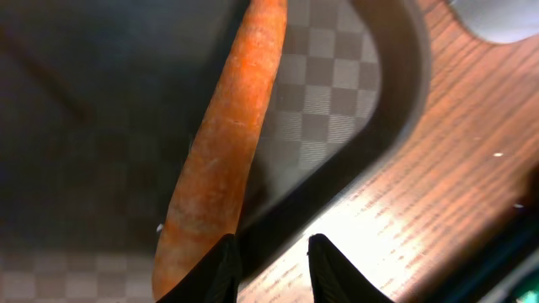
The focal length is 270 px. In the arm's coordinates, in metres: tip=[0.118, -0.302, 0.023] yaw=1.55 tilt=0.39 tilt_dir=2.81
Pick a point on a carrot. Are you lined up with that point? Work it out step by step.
Carrot: pixel (228, 143)
Going straight down, the gripper lands at: (261, 222)
Gap right in the image ≈ -0.014 m
Gap up in the image ≈ 0.036 m
Image right, in the arm's axes = (cos(yaw), sin(yaw)) = (cos(1.55), sin(1.55)) = (0.021, 1.000)
Image up, in the arm's axes = (-sin(yaw), cos(yaw)) = (-1.000, 0.021)
Move = gap right × image right + gap up × image up = -0.014 × (0.021, 1.000) + 0.036 × (-1.000, 0.021) = (-0.036, -0.013) m
Target = tip + move = (0.118, -0.302) + (-0.036, -0.013) = (0.082, -0.315) m
Length of the move = √((-0.036)² + (-0.013)²) = 0.038 m
Lined up (within 0.02 m)? 0.038 ≥ 0.02, so no
